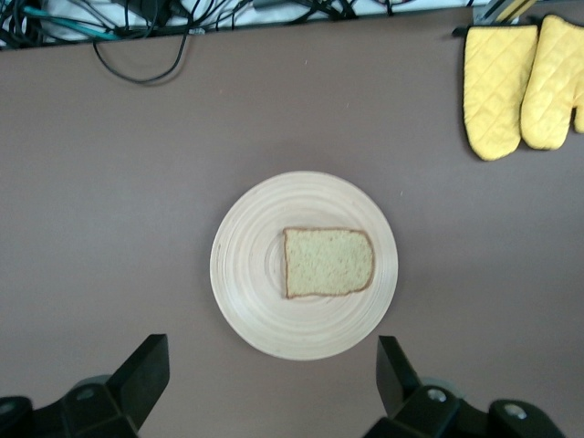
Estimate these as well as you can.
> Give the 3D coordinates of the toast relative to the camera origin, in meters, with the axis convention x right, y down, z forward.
(0.054, 0.066, 0.579)
